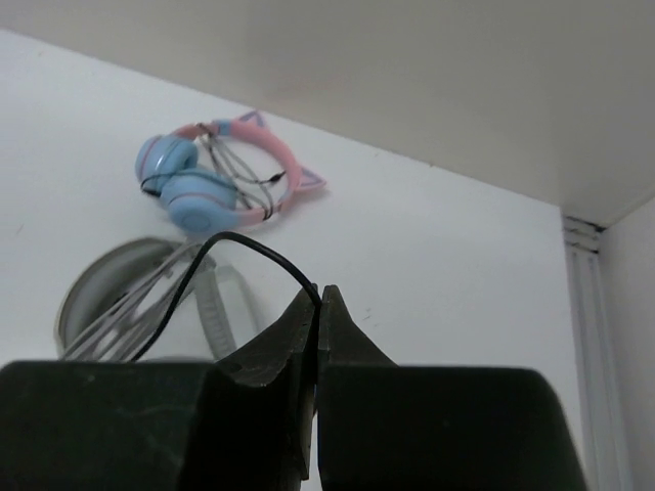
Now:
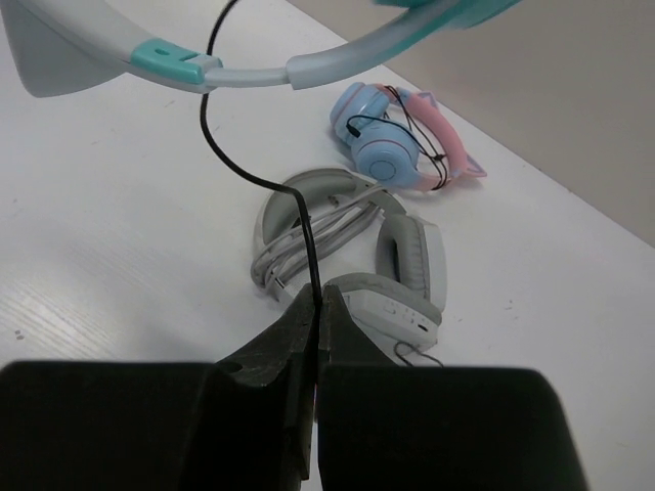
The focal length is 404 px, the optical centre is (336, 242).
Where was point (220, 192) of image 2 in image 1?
[30, 298]
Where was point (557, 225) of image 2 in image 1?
[418, 207]
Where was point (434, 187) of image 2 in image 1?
[264, 217]
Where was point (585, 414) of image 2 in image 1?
hidden
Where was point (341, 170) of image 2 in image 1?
[145, 239]
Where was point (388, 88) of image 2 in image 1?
[200, 126]
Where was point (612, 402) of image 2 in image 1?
hidden
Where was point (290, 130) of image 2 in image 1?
[104, 203]
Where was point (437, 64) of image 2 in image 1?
[253, 81]
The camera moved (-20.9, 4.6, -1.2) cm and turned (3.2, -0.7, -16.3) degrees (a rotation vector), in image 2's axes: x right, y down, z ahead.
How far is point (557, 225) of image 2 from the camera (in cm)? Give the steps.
Same point in image 1: (418, 207)
Lens distortion: small
Without the rotation = (418, 207) rotated by (-3.2, 0.7, 16.3) degrees = (426, 254)
Disparity in x = 426 - 557 = -131 px
Pixels from centre = 426 - 336 = 90 px
Depth = (focal length * move right - pixels from centre * move ahead) / disparity = (404 * (-20.9) - 90 * (-1.2)) / (-131) = (-8443.6 - (-108)) / (-131) = -8335.6 / (-131) = 63.6 cm
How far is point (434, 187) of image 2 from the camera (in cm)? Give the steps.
Same point in image 1: (264, 217)
Lens distortion: small
Without the rotation = (264, 217) rotated by (-3.2, 0.7, 16.3) degrees = (276, 221)
Disparity in x = 276 - 434 = -158 px
Pixels from centre = 276 - 336 = -60 px
Depth = (focal length * move right - pixels from centre * move ahead) / disparity = (404 * (-20.9) - (-60) * (-1.2)) / (-158) = (-8443.6 - 72) / (-158) = -8515.6 / (-158) = 53.9 cm
